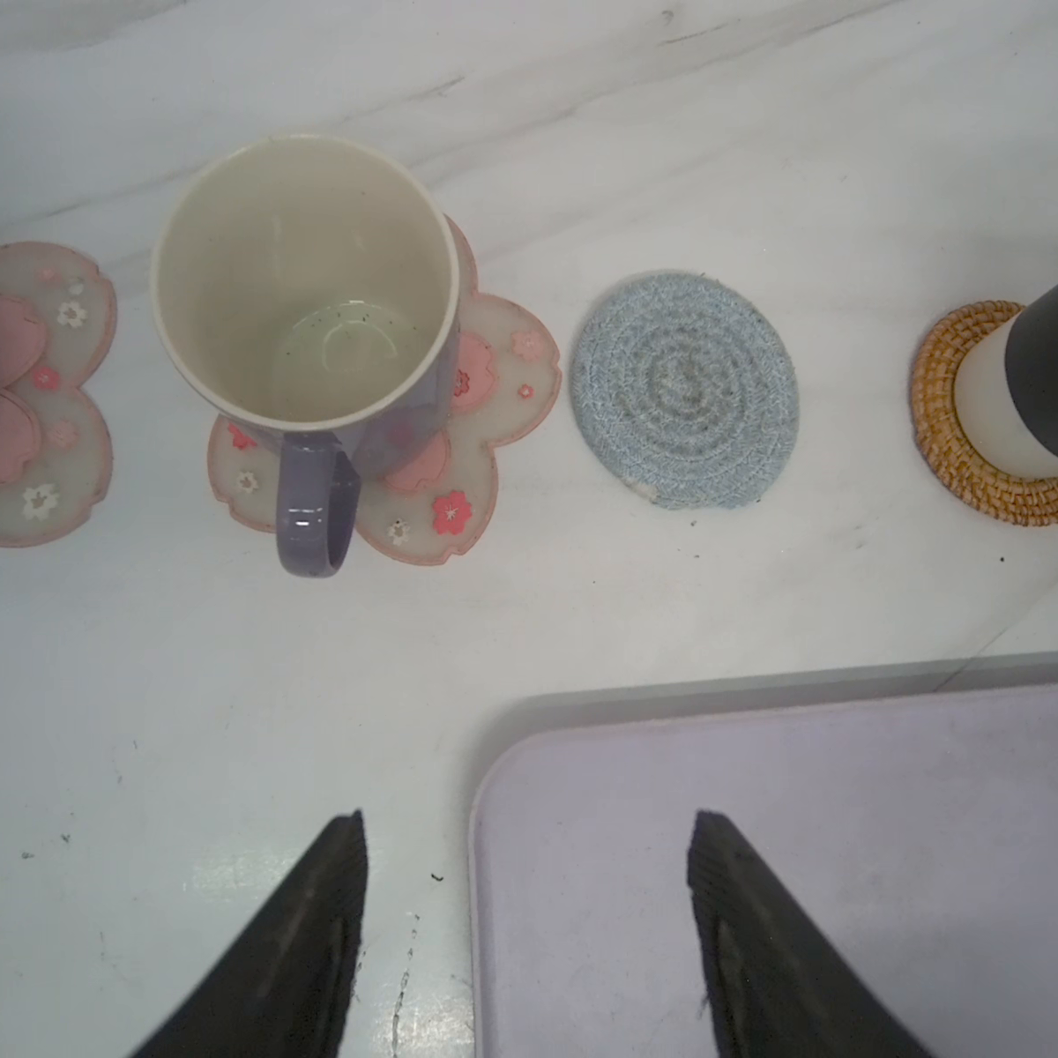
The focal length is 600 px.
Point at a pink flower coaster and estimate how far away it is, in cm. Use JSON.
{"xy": [60, 367], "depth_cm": 24.5}
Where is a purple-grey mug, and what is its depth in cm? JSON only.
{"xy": [304, 294], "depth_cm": 24.3}
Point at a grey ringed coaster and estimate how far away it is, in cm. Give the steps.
Position in the image: (688, 389)
Edge pixels: (681, 270), (685, 508)
Size in pixels = √((685 − 681)² + (508 − 270)²) = 238 px
Physical size ≈ 10.7 cm
Distance = focal length × physical size / size in pixels = 600 × 10.7 / 238 = 27.0 cm
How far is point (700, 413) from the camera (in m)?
0.270
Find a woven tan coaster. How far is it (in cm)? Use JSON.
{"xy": [948, 439], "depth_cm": 28.2}
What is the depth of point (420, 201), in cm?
18.2
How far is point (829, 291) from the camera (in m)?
0.295
